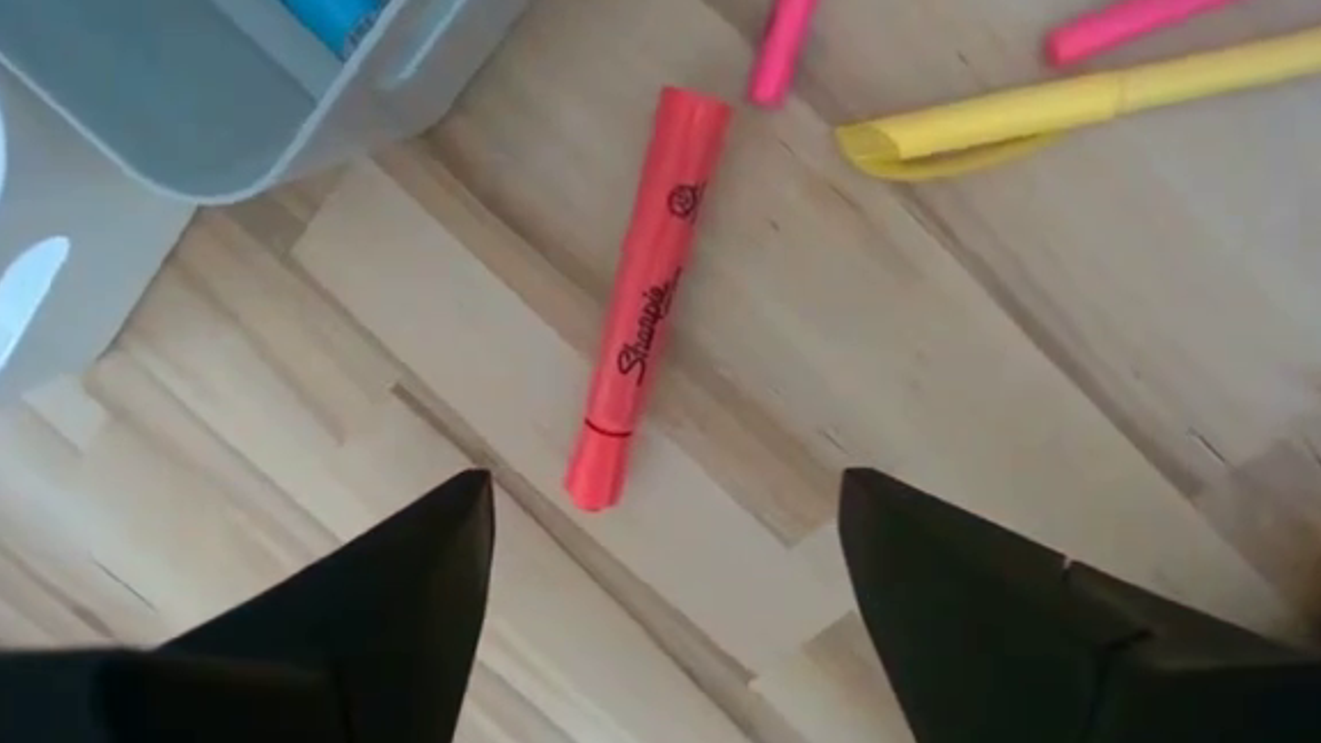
If the yellow marker at pixel (959, 138) is tapped gently on its right side as the camera sees it, so it shifts a bit, are the red marker at pixel (689, 127) and the yellow marker at pixel (959, 138) further apart or closer together afterwards?
closer together
Trading the positions of the red marker at pixel (689, 127) and the blue marker at pixel (333, 5), which of them, the red marker at pixel (689, 127) or the blue marker at pixel (333, 5), moves to the right?
the blue marker
Claim one: the blue marker at pixel (333, 5) sits left of the yellow marker at pixel (959, 138). Claim two: the blue marker at pixel (333, 5) sits right of the yellow marker at pixel (959, 138). Which claim is true, the second claim or the first claim?
the first claim
